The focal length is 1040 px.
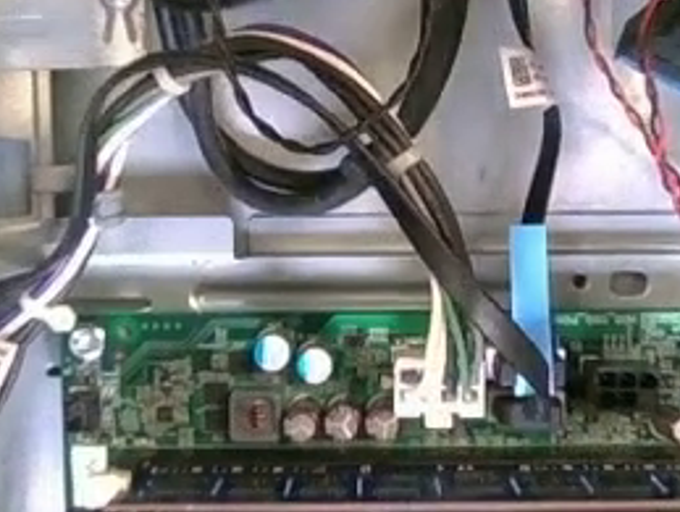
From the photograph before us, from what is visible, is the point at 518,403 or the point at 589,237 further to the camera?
the point at 589,237

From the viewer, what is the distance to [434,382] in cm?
20.2

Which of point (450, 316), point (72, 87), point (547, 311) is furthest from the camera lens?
point (72, 87)

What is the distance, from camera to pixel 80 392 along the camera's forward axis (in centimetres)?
23.7

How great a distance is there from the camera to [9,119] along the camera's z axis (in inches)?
8.87

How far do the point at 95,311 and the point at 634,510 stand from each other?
0.419 ft

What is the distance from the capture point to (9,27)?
19.1 cm

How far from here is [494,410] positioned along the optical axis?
0.733 feet

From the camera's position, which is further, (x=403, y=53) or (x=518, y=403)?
(x=403, y=53)

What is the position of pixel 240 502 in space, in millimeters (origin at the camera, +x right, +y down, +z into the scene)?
(-20, 49, 207)

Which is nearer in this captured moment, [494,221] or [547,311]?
[547,311]

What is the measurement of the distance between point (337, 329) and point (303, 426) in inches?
0.93

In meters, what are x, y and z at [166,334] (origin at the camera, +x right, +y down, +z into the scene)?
(-0.039, 0.018, 0.237)

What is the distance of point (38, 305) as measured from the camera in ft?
0.71

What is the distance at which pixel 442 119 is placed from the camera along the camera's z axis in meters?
0.24

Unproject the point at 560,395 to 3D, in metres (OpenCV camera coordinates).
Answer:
(0.048, 0.031, 0.226)

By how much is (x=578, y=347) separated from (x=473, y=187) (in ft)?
0.14

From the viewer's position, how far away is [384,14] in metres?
0.24

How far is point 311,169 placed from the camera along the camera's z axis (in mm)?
244

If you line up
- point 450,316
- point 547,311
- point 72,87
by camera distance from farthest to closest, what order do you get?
point 72,87
point 547,311
point 450,316

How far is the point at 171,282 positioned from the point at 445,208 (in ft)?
0.29

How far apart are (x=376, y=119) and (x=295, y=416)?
78mm

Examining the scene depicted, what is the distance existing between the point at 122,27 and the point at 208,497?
9.4 cm
